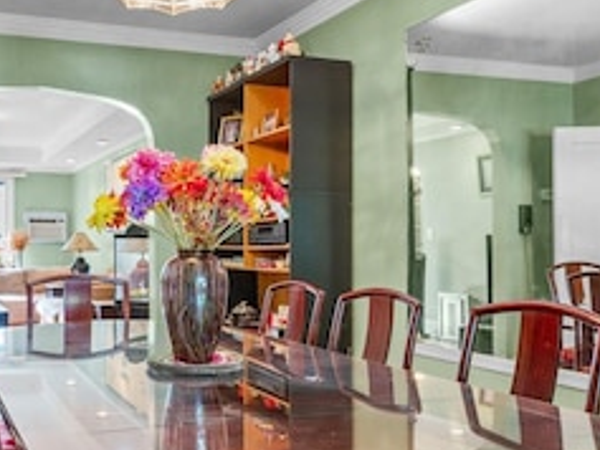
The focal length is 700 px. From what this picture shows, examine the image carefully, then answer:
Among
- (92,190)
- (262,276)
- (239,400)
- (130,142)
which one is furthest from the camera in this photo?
(92,190)

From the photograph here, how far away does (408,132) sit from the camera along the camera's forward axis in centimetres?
378

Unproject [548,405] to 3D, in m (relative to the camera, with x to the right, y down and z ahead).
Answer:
(0.53, 0.41, 1.72)

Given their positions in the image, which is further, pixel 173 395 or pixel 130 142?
pixel 130 142

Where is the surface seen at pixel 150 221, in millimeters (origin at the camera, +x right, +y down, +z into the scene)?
(-433, -11, 1963)

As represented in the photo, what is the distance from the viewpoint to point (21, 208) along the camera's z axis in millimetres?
11428

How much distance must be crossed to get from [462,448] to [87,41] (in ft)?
13.1

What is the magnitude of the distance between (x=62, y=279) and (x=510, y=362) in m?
1.94

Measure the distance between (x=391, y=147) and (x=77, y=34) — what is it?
2.20m

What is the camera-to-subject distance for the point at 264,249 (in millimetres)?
4339

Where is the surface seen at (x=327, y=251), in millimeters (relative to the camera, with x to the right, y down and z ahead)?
(120, 154, 4073)

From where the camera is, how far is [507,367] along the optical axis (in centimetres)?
326

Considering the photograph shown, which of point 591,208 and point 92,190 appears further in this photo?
point 92,190

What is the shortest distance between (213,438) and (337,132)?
2977 mm

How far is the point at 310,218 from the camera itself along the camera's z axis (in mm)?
4005

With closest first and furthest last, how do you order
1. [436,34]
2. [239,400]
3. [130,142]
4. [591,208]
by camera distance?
[239,400], [591,208], [436,34], [130,142]

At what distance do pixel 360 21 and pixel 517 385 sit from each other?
2652mm

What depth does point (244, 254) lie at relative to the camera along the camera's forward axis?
15.0ft

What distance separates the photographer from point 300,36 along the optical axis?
15.2 ft

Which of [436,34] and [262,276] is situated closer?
[436,34]

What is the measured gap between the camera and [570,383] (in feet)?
9.67

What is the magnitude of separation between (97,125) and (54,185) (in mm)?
4110

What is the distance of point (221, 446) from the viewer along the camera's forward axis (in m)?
1.24
